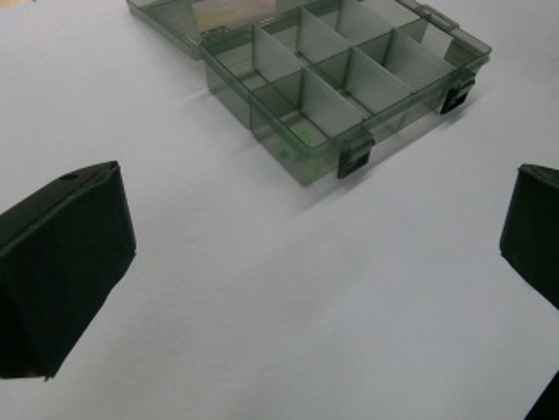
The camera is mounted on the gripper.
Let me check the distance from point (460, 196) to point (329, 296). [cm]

12.5cm

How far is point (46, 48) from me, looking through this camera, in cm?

33.0cm

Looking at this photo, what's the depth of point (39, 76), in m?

0.310m

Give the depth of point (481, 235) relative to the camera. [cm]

24.7cm

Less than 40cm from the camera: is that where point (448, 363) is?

yes

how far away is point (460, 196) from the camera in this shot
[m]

0.264m

